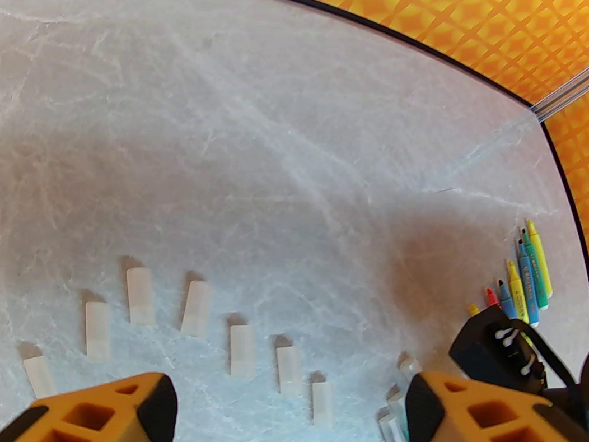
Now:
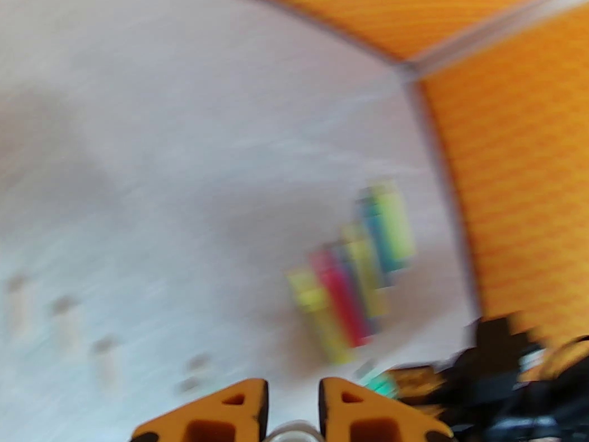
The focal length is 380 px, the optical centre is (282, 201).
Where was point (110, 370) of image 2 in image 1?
[318, 400]
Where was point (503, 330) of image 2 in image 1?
moved
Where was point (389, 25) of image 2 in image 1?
[522, 69]
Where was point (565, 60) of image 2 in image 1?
out of view
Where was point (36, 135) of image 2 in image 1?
[249, 179]
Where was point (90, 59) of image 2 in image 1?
[287, 107]
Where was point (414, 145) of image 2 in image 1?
[551, 187]
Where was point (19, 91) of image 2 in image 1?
[224, 134]
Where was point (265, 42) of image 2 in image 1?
[429, 93]
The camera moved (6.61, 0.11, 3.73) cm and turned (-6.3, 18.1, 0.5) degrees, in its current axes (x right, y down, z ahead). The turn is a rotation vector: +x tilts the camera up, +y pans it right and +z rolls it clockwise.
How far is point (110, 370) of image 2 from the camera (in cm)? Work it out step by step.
In image 1: (318, 400)
Lens distortion: too large to triangulate
Depth ~ 21.8 cm
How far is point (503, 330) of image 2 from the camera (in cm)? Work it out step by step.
In image 1: it moved, so can't triangulate
Depth ~ 18.5 cm
